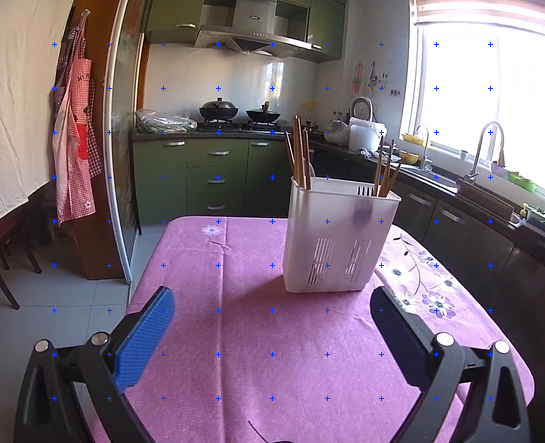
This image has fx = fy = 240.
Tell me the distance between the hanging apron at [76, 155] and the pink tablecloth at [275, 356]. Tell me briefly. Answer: Just about 1.127 metres.
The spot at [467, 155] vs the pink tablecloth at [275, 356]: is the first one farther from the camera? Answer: yes
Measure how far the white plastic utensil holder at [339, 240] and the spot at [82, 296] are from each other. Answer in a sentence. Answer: My estimate is 1.469 metres.
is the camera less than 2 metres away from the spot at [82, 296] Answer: yes
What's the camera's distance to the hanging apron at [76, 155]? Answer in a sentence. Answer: I'd say 0.767 metres.
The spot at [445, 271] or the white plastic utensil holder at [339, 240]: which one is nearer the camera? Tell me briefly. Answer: Going with the white plastic utensil holder at [339, 240].
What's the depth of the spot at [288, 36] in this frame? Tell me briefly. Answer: 1.849 metres, roughly.
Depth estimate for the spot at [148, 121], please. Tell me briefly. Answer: Depth: 1.432 metres.
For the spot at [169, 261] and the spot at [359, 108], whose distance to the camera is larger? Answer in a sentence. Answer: The more distant is the spot at [359, 108].
